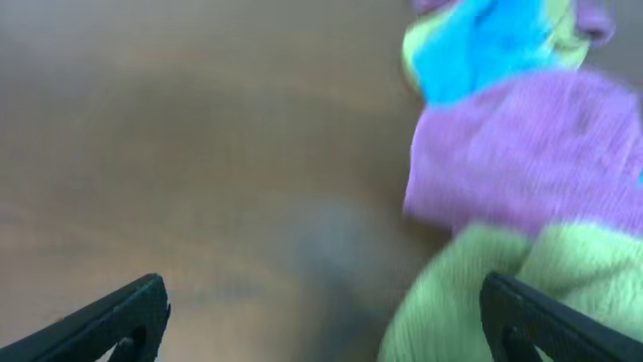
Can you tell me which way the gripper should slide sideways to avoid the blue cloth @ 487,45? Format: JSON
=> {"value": "left"}
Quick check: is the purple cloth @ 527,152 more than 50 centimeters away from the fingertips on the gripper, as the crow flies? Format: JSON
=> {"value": false}
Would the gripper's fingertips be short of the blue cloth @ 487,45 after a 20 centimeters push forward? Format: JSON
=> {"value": true}
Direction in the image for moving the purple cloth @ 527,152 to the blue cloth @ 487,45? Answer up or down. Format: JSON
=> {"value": "up"}
